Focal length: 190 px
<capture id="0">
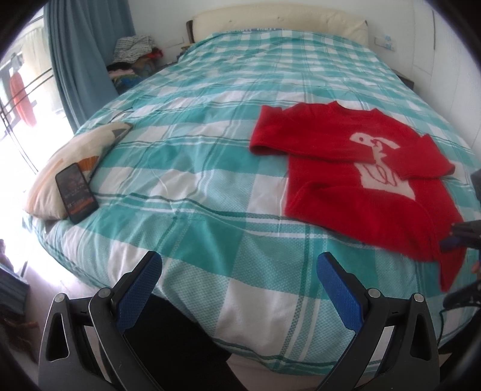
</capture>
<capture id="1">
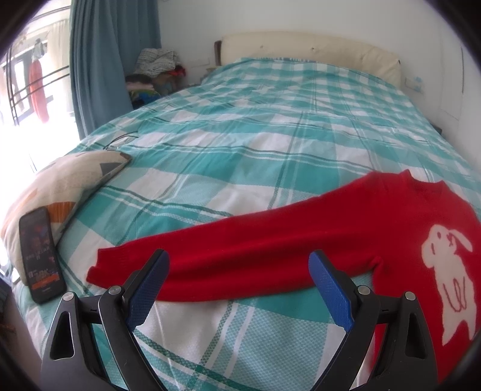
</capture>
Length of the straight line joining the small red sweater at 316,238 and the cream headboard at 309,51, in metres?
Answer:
about 1.538 m
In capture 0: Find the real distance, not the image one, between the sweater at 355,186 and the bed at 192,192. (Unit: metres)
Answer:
about 0.244 m
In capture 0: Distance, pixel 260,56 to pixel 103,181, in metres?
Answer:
about 1.104 m
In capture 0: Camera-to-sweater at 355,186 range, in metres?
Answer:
about 0.230 m
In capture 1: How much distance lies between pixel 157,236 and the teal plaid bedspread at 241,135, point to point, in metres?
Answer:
about 0.287 m
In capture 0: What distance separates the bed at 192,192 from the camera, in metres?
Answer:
about 0.278 m
